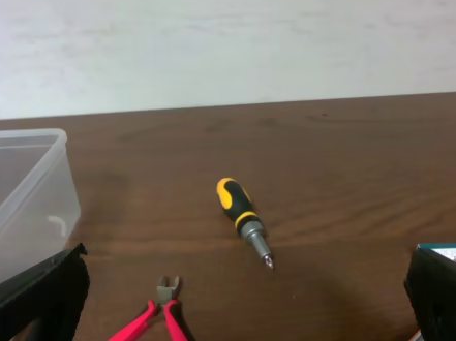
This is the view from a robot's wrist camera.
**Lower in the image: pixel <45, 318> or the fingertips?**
Pixel <45, 318>

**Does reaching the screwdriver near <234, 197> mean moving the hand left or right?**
Left

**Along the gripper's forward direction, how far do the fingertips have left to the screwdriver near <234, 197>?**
228 mm

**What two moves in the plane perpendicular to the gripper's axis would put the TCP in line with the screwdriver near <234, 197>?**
Left: 12 mm; down: 116 mm

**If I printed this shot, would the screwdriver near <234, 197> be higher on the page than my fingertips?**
Yes

